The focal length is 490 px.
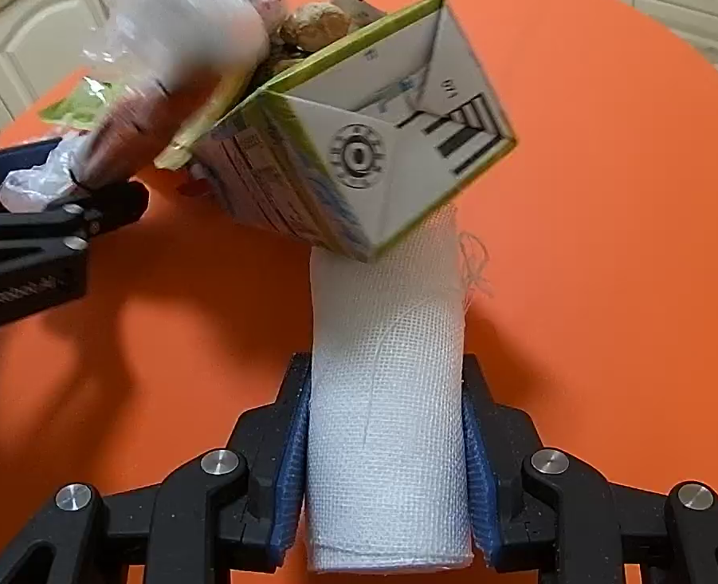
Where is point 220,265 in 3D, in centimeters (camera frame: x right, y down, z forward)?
(-5.4, -1.0, 18.5)

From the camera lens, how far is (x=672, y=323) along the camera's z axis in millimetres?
129

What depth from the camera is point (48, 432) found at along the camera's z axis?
0.156m

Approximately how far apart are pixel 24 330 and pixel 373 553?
19.3 centimetres

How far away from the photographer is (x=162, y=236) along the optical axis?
0.204 meters

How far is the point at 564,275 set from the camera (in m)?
0.149

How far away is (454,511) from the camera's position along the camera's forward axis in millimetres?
87

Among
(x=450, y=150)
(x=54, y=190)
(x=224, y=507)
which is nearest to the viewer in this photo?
(x=224, y=507)

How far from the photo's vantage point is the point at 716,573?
4.7 cm

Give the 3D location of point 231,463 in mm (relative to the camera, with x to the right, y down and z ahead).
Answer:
(-22, 30, 80)

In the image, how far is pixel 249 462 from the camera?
82 mm

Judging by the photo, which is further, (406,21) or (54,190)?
(54,190)

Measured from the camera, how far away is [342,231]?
96mm

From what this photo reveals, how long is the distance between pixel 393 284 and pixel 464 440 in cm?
3.7

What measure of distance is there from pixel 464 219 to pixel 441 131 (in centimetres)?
7.7

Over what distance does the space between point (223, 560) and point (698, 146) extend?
0.219m

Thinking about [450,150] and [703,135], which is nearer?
[450,150]
